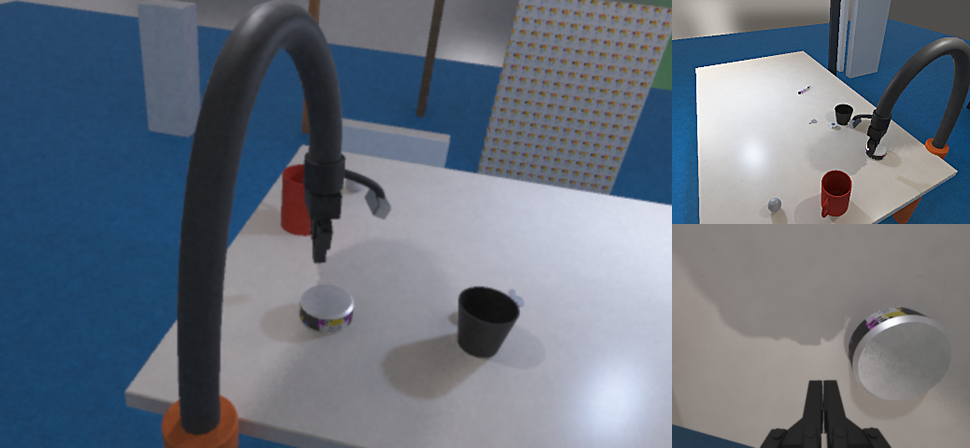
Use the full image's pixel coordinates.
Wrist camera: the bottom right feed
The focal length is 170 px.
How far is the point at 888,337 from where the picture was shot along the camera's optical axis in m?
0.130

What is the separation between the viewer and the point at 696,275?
148 mm

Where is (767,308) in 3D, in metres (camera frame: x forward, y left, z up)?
(0.158, 0.052, 0.026)

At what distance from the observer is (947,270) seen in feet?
0.468

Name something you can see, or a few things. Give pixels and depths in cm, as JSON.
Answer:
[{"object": "can", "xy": [900, 353], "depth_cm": 13.6}]

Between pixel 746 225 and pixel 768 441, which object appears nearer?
pixel 768 441

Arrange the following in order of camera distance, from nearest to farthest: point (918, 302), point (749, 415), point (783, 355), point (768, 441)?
point (768, 441), point (918, 302), point (783, 355), point (749, 415)

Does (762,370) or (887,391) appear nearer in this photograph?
(887,391)

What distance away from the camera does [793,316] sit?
161 millimetres

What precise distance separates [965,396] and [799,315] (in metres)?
0.217

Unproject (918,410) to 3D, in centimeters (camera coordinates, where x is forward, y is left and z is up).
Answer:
(20.6, -12.2, -9.3)

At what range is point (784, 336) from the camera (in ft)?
0.556

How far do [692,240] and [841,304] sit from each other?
0.447 ft

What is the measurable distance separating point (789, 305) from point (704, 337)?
97 millimetres

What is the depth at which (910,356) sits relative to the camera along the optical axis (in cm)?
13.6

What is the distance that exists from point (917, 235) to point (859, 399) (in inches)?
6.86

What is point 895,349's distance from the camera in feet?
0.439

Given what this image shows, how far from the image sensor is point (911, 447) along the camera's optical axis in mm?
233
